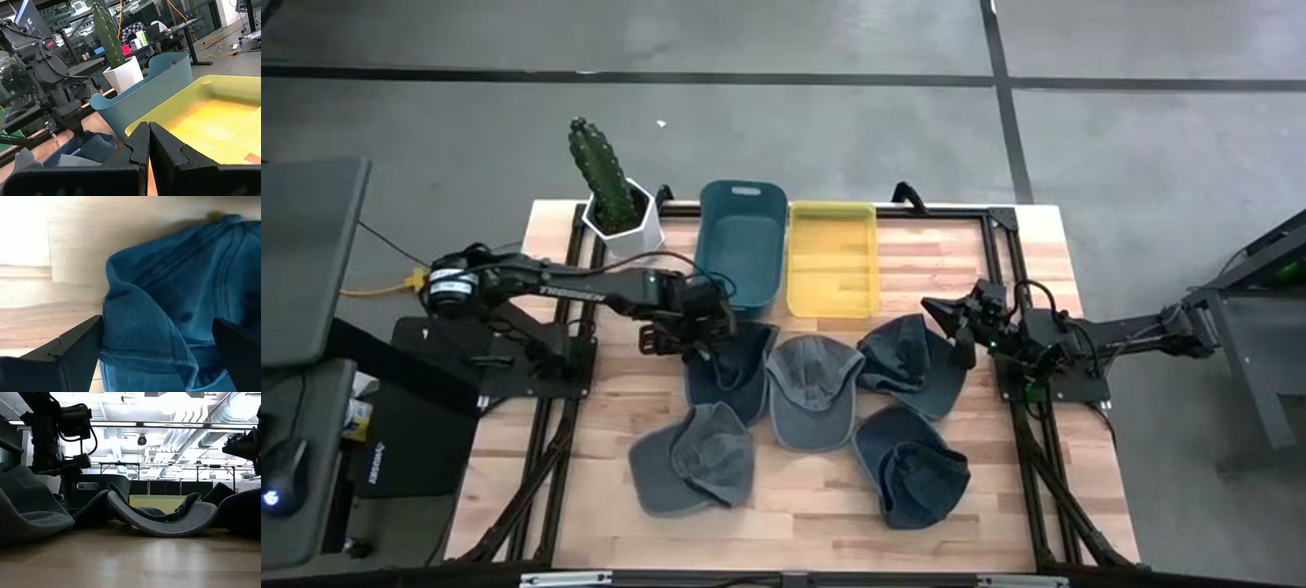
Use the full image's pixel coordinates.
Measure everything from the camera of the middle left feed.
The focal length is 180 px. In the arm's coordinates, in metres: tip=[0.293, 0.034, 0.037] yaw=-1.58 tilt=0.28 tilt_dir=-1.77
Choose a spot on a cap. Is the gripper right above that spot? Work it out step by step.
Cap: pixel (153, 331)
Going straight down, the gripper lands at: (165, 326)
Error right in the image ≈ -0.009 m
Error up in the image ≈ 0.002 m
Image right, in the arm's axes = (cos(yaw), sin(yaw)) = (cos(-1.58), sin(-1.58)) = (-0.009, -1.000)
Image up, in the arm's axes = (-sin(yaw), cos(yaw)) = (1.000, -0.009)
Move = error right × image right + error up × image up = -0.009 × (-0.009, -1.000) + 0.002 × (1.000, -0.009) = (0.002, 0.009) m
Goal = tip + move = (0.293, 0.034) + (0.002, 0.009) = (0.295, 0.043) m
Distance to move = √(0.002² + 0.009²) = 0.009 m
Lined up (within 0.02 m)? 0.009 < 0.02, so yes
